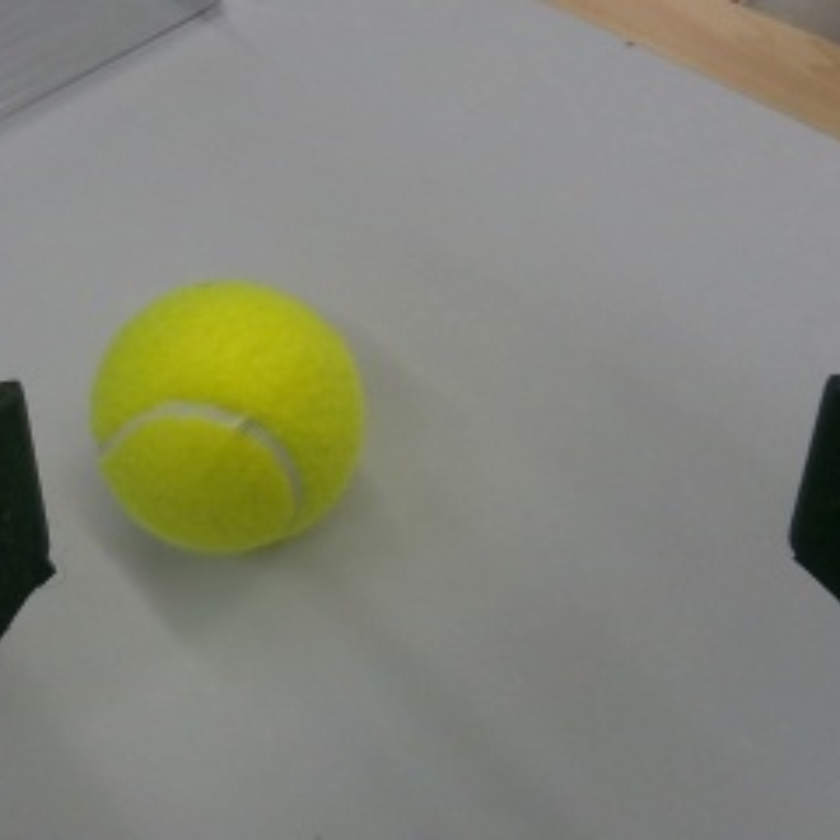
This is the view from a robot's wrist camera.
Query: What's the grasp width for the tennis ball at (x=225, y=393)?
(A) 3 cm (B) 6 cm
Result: (B)
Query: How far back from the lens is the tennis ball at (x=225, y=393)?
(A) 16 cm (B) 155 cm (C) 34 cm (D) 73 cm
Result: (A)
